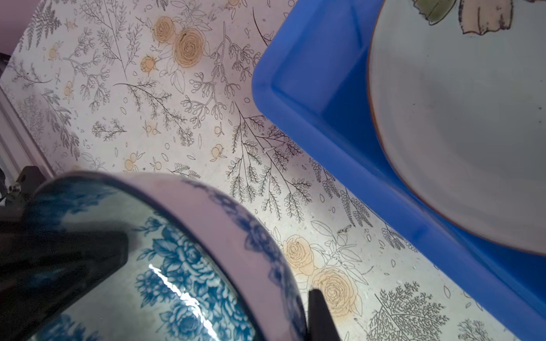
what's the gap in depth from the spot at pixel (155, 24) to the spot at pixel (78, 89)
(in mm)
50 millimeters
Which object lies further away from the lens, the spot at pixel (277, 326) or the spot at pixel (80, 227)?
The spot at pixel (80, 227)
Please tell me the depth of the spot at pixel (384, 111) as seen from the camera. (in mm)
158 millimeters
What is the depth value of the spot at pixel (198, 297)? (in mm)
131 millimeters
